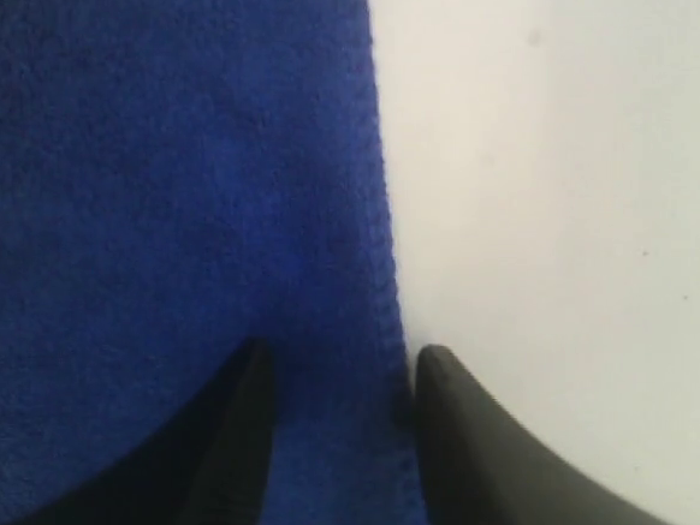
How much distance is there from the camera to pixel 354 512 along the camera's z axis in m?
0.129

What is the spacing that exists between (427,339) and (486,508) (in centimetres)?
5.6

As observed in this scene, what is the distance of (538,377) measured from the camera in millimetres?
127

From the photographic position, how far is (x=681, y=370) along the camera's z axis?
0.128 metres

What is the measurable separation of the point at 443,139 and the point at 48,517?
0.288ft

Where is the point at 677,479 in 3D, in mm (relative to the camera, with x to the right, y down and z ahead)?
(71, 47, 134)

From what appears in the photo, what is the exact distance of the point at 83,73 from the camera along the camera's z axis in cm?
11.0

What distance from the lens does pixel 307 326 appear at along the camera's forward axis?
0.121 meters

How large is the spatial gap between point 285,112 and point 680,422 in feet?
0.346

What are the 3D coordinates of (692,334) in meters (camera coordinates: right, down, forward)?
(0.071, 0.015, 0.126)

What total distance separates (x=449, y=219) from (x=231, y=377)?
0.171 feet

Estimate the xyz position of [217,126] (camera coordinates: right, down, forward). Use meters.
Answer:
(-0.025, -0.026, 0.112)

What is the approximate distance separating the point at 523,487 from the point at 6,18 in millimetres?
115

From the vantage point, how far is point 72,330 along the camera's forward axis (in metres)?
0.120

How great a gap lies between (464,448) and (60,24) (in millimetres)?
101

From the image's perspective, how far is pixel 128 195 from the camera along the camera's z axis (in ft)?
0.376

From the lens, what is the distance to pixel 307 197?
11.6 centimetres

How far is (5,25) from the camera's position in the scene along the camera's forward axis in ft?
0.351
